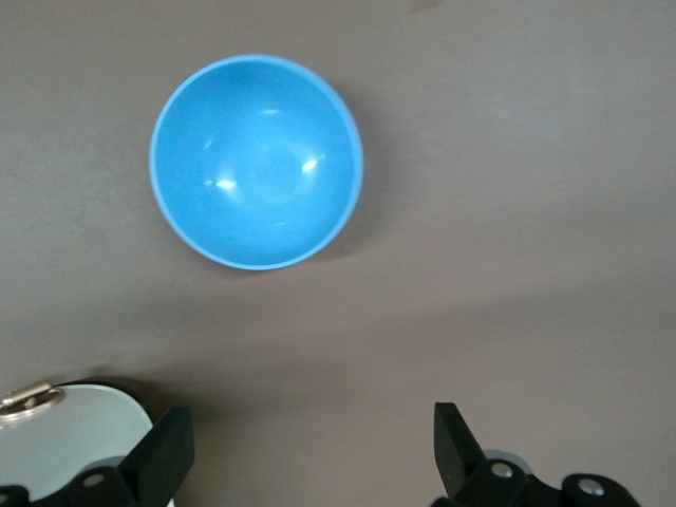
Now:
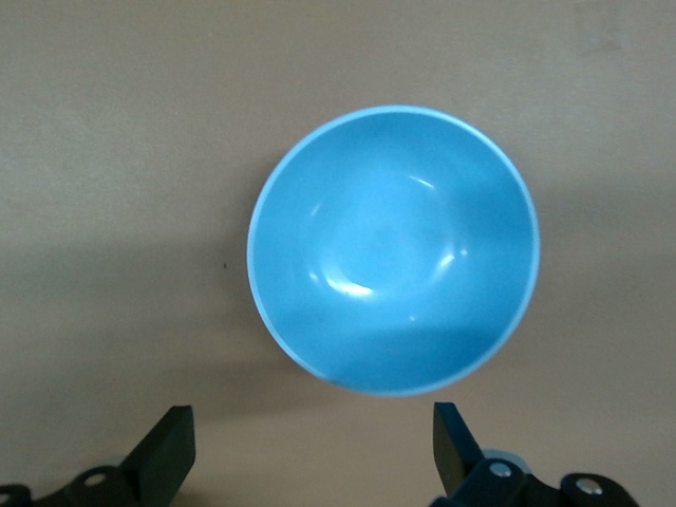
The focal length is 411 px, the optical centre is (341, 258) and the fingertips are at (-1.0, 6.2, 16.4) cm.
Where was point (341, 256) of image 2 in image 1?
[236, 176]
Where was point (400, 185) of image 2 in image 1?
[268, 118]
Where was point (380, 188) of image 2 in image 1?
[255, 122]
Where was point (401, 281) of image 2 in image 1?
[282, 191]
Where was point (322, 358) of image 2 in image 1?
[233, 254]
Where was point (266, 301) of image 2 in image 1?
[175, 212]
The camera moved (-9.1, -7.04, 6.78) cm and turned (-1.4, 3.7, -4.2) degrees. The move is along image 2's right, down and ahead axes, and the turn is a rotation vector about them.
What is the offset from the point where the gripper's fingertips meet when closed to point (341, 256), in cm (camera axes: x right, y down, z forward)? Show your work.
In image 1: (236, 176)
Lens distortion: small
Without the rotation = (236, 176) rotated by (1.4, -3.7, 4.2) degrees = (213, 155)
Parallax in x = 213 − 341 = -128 px
Pixels from centre = 213 − 341 = -128 px
Depth = (focal length × move right − pixels from centre × move ahead) / parallax = (411 × (-9.1) − (-128) × 6.78) / (-128) = (-3740.1 − (-867.84)) / (-128) = -2872.26 / (-128) = 22.4 cm
Right of the camera = (x − centre x) × depth / focal length = (341 − 341) × 22.4 / 411 = 0.0 cm
Down from the camera = (y − centre y) × depth / focal length = (256 − 258) × 22.4 / 411 = -0.1 cm
From the fingertips = (right, down, depth) − fingertips = (0.0, -0.1, 22.4) − (-1.0, 6.2, 16.4) = (1.0, -6.3, 6.0) cm
Between the fingers? no
